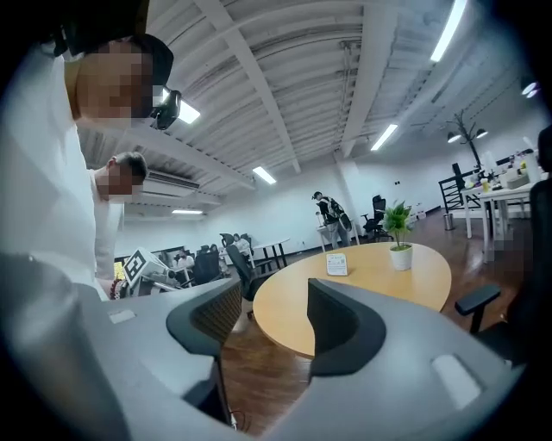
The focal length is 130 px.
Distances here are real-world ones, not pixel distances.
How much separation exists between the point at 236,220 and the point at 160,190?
124.20 inches

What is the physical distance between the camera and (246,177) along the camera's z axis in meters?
4.60

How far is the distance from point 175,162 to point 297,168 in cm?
363.3

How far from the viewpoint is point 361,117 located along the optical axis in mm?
2040

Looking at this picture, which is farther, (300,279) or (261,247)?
(261,247)

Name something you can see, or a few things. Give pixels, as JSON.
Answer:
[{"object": "round table", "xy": [409, 282]}, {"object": "potted plant", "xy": [400, 239]}]

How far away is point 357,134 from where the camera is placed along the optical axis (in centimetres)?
267.6

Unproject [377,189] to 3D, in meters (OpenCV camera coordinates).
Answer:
(3.650, -0.938, 3.809)

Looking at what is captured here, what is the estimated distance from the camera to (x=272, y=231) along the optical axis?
16.434 ft

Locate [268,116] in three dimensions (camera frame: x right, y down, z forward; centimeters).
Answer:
(-10.1, -197.6, 218.8)

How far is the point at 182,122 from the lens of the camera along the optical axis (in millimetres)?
1666

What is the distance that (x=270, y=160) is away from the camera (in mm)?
3943

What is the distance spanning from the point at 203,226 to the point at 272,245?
4.51 m

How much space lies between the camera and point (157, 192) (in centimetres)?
281.0

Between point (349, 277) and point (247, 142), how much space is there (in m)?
3.24

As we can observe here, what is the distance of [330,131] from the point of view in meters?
3.05

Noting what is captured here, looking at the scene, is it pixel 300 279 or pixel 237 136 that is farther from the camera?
pixel 237 136

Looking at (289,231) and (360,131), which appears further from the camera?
(289,231)
